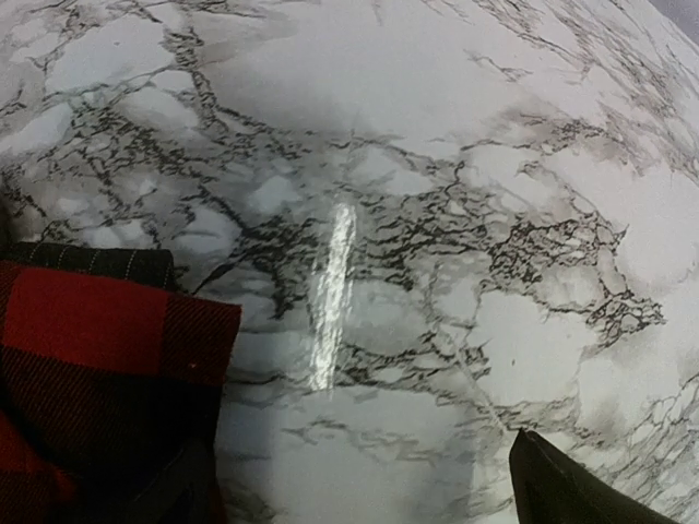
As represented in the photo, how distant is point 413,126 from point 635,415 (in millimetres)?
171

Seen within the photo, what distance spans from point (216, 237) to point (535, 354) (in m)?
0.12

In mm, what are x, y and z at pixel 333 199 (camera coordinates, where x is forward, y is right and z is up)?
(119, -7, 23)

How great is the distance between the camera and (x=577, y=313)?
13.4 cm

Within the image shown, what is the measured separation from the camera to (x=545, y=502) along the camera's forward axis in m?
0.07

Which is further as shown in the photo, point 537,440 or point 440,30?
point 440,30

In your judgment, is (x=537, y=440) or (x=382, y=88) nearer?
(x=537, y=440)

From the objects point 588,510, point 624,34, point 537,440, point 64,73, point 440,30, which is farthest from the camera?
point 624,34

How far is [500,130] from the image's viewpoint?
0.456 feet

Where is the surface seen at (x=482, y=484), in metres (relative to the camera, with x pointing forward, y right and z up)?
(0.115, 0.047, -0.079)

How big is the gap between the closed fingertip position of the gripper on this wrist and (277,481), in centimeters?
3.1

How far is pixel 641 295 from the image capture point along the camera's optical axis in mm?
146

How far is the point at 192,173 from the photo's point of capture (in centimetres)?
11.0

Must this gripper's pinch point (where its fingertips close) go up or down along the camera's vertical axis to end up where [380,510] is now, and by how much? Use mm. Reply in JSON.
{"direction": "down", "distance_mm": 29}

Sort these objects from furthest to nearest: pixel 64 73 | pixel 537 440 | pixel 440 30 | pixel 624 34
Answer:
pixel 624 34 > pixel 440 30 > pixel 64 73 > pixel 537 440

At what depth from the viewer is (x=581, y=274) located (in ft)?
0.45

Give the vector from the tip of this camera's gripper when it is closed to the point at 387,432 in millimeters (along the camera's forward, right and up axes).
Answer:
(19, 9, 0)

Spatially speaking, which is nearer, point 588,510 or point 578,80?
point 588,510

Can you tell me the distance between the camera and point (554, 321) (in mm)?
131

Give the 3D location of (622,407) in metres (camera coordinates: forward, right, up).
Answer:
(0.134, 0.125, -0.065)

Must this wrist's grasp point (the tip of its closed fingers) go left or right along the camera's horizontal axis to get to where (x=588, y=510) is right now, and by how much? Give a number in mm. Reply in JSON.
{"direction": "right", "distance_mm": 46}

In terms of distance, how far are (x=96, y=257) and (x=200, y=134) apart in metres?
0.05

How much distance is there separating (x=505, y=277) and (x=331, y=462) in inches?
3.48

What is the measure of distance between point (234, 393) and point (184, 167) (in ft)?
0.24

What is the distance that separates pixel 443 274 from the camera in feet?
0.40

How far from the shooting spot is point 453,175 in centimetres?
13.0

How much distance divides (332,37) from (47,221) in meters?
0.13
